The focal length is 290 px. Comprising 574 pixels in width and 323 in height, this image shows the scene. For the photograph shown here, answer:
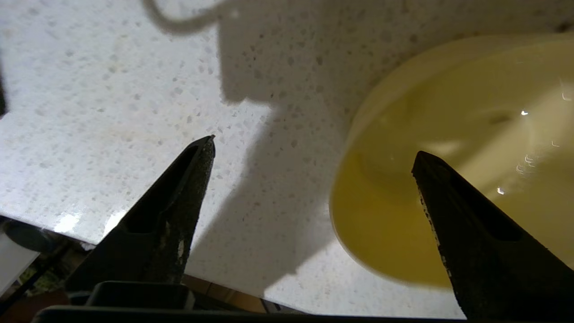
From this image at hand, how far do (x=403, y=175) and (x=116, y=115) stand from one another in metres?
0.165

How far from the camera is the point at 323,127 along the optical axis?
0.159 metres

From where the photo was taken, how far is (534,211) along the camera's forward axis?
147 mm

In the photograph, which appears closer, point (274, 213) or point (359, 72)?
point (359, 72)

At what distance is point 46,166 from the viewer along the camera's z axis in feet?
0.620

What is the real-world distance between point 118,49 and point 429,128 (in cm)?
15.7

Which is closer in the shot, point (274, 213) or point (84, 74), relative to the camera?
point (84, 74)

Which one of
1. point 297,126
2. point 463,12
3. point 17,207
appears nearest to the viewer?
point 463,12

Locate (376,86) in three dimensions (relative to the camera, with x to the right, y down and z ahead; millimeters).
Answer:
(43, -38, 142)

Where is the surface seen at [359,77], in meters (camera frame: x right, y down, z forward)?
(0.035, -0.042, 0.140)

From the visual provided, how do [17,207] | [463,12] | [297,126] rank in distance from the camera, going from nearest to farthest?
[463,12], [297,126], [17,207]

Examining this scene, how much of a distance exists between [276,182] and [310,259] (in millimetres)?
84

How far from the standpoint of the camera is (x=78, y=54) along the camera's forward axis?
14.0cm

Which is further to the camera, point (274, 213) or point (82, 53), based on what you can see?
point (274, 213)

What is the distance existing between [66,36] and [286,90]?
106mm

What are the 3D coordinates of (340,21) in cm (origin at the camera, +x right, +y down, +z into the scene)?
(2.3, -6.2, 12.5)

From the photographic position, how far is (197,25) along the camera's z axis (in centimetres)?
12.9

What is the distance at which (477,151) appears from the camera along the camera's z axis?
0.154 m

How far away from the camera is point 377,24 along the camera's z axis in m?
0.125

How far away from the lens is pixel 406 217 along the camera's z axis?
166 mm

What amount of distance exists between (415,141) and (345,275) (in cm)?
14.1

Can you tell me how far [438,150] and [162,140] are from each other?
0.507ft

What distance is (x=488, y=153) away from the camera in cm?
15.3
